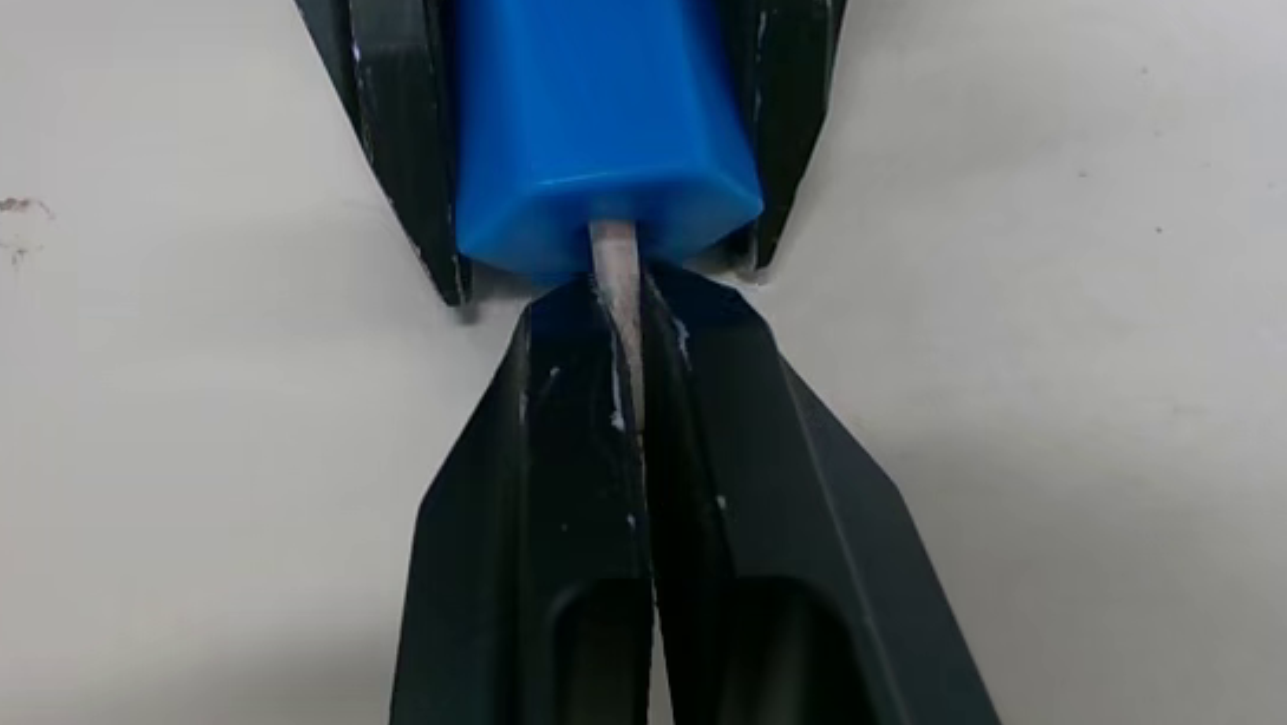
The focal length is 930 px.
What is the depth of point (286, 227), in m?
0.106
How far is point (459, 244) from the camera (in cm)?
8.9
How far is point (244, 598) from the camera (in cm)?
9.1
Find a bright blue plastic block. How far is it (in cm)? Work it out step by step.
Location: (596, 102)
Edges: (458, 111), (727, 72)
Span in pixels = sqrt((727 - 458)**2 + (111 - 72)**2) = 272 px
Physical span ~ 2.7 cm
Distance = focal length * physical span / span in pixels = 930 * 2.7 / 272 = 9.2 cm
